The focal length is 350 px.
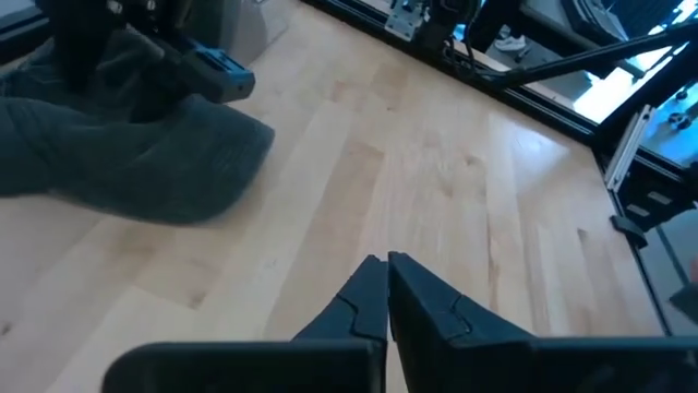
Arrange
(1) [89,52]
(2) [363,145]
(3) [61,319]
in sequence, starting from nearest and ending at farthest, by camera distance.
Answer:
(3) [61,319]
(1) [89,52]
(2) [363,145]

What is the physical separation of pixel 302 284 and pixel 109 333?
0.130 m

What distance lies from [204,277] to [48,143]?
0.451 feet

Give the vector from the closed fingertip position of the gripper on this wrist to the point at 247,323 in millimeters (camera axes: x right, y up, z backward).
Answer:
(-85, -68, -141)

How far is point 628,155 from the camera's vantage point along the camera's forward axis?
58.5 cm

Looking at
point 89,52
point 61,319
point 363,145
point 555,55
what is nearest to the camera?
point 61,319

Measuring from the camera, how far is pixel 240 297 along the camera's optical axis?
26.0 centimetres

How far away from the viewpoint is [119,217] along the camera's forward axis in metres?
0.264

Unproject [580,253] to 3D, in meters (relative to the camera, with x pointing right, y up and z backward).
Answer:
(0.288, -0.067, -0.440)

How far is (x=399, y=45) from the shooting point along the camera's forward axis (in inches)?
24.10

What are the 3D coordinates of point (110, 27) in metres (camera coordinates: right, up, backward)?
(-0.141, 0.101, -0.204)

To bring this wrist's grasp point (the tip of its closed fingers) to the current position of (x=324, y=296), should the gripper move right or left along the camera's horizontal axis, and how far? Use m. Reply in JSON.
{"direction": "left", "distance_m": 0.032}

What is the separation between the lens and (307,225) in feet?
1.050

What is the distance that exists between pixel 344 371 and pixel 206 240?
267mm

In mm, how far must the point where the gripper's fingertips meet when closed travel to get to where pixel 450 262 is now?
263

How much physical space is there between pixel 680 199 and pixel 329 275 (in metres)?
0.754

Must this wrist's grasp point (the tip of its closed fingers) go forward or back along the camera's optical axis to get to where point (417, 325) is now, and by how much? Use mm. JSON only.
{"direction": "back", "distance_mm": 33}

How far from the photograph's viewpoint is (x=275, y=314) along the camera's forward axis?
261mm

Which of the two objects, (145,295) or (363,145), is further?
(363,145)

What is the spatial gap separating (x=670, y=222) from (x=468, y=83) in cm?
51.1

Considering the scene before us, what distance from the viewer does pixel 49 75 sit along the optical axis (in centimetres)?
27.5

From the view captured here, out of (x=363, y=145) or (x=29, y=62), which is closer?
(x=29, y=62)

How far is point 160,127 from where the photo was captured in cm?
26.1

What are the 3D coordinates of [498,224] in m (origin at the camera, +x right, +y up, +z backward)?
(0.175, -0.028, -0.418)

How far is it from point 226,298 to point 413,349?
0.209 m

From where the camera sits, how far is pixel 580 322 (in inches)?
14.43
